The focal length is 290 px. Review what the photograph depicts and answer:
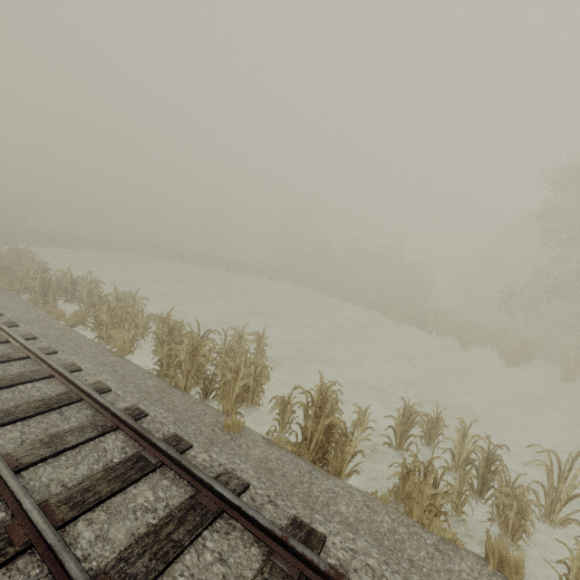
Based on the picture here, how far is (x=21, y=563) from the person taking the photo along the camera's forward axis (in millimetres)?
2893

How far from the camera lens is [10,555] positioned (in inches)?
114

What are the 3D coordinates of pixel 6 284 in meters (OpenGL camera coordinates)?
(-12.22, 0.25, -12.52)

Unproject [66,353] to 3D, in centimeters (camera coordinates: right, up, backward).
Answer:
(-561, -161, -729)

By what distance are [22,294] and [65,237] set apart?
915 inches

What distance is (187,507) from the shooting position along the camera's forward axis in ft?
12.1

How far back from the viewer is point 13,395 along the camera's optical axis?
537 cm

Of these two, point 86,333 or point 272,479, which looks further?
point 86,333

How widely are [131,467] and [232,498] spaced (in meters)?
1.60

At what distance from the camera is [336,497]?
4492mm

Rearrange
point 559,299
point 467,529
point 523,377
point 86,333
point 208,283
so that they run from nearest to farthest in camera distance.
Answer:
point 467,529, point 86,333, point 523,377, point 559,299, point 208,283

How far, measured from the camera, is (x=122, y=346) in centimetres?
847

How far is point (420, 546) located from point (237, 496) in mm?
2578

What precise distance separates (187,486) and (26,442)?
101 inches

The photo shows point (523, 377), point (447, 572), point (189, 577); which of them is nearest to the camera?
point (189, 577)

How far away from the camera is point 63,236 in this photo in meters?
33.8

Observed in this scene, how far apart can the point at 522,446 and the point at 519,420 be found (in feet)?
6.55

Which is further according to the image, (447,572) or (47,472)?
(47,472)

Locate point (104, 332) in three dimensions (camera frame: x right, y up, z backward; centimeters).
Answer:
(-631, -143, -987)

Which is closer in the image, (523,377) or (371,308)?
(523,377)

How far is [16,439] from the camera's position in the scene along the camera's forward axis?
4.38m
